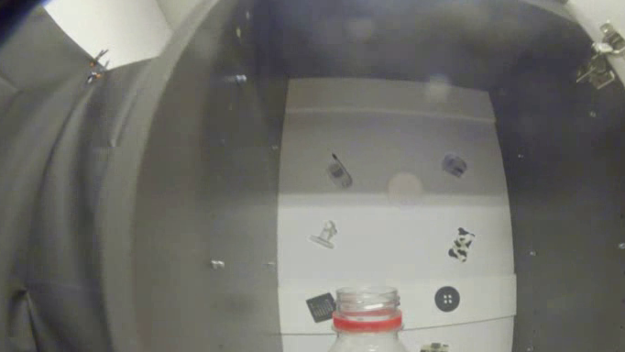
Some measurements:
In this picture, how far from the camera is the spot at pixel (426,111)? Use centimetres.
48.7cm
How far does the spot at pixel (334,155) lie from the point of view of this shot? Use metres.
0.466m
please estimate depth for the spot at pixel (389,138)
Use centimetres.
47.1cm
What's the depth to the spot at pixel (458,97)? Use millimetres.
496mm
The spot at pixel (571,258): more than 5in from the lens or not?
yep
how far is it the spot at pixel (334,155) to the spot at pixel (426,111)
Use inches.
7.5in
